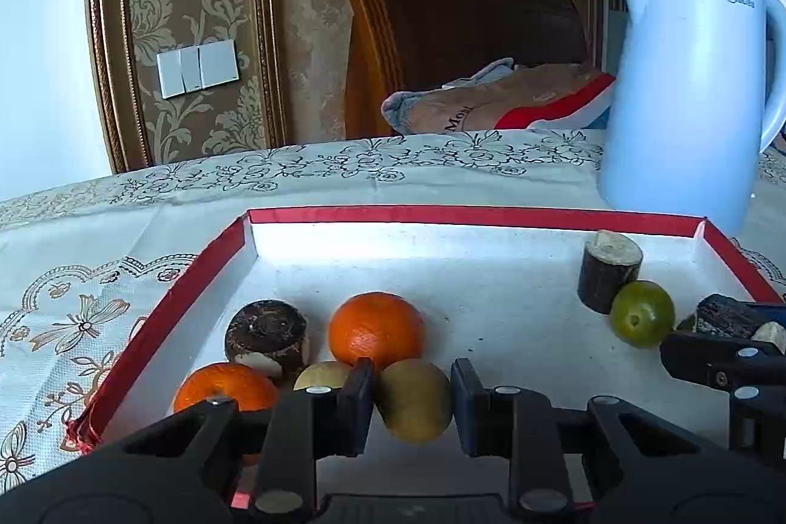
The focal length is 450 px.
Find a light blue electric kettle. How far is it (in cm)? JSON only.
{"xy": [694, 89], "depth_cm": 27.9}
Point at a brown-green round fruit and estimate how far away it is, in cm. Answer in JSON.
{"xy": [417, 403], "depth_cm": 13.1}
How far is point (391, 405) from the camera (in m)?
0.13
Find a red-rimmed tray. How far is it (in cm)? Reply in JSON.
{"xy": [477, 217], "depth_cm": 27.9}
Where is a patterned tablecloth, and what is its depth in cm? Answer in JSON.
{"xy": [55, 270], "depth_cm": 29.1}
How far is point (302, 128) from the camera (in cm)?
108.2
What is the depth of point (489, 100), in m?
1.07
